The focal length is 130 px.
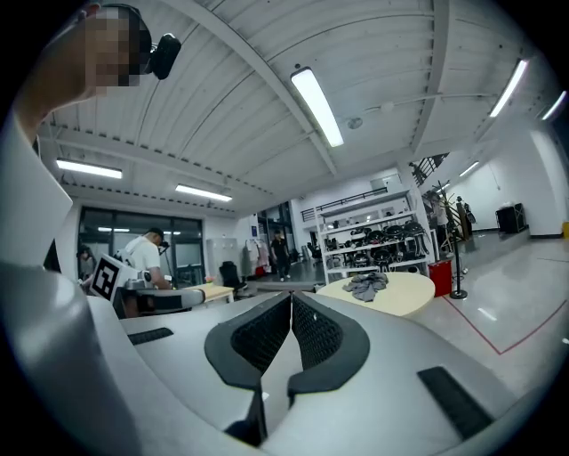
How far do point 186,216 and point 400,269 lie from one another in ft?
18.431

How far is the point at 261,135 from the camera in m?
1.773

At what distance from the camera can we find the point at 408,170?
7.126 ft

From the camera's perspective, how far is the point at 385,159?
245.0cm

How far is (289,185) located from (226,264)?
2852mm

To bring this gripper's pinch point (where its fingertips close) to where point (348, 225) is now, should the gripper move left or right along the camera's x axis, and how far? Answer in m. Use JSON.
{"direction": "right", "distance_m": 1.120}

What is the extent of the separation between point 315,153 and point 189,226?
412.4 cm

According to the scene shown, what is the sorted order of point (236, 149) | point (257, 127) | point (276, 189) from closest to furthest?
point (257, 127)
point (236, 149)
point (276, 189)

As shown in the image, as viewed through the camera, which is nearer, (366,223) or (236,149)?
(236,149)

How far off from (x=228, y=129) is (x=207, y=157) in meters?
0.700

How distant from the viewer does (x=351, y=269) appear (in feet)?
7.591

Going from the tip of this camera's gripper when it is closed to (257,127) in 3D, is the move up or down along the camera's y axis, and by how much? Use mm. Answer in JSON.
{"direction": "up", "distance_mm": 1447}

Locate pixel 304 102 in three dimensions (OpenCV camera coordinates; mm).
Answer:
(176, -1522, 1294)

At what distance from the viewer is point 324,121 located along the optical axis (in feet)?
4.186

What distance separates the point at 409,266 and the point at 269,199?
3.889 metres

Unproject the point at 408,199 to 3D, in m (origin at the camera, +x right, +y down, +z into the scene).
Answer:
(2.394, -0.547, 2.166)

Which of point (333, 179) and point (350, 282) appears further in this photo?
point (333, 179)

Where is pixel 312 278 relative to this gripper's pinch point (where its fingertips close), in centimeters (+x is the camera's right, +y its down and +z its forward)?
(65.1, 142.4, 358.2)

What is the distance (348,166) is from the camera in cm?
291.8

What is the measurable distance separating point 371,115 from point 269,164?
6.469ft

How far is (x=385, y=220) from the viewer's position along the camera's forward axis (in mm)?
2070

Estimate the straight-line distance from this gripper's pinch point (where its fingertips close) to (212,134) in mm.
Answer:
2254

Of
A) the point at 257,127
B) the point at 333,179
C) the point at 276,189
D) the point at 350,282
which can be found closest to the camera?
the point at 350,282

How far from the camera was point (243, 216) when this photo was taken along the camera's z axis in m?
4.702

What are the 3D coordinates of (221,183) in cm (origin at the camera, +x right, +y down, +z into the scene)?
(-139.5, -87.9, 249.8)

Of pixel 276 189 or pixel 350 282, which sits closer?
pixel 350 282

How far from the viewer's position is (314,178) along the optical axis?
3.349 meters
